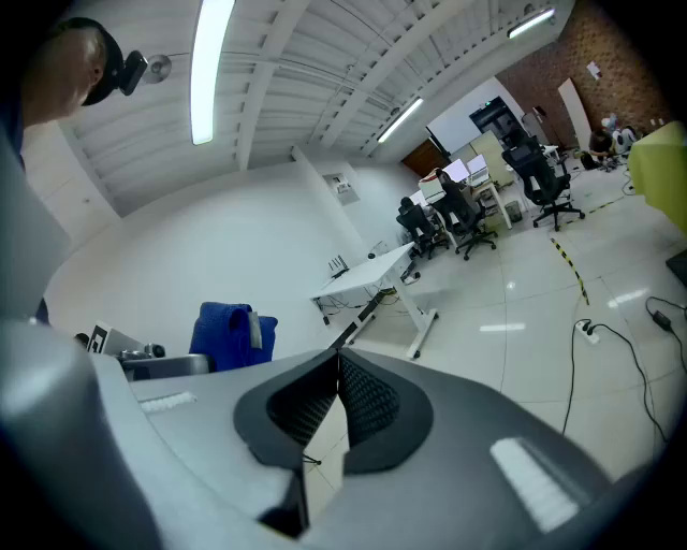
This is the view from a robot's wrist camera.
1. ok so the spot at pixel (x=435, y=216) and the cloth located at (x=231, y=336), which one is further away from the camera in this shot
The spot at pixel (x=435, y=216) sits farther back.
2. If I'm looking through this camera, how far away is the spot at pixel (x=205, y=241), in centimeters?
Its depth is about 141.0 centimeters.
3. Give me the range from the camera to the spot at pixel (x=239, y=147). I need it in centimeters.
Roughly 152.9 centimeters from the viewpoint.
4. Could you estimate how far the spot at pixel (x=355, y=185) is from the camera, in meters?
Close to 2.643 meters.
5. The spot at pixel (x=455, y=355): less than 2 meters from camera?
yep
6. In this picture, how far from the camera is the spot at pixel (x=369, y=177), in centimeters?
About 331.7 centimeters.
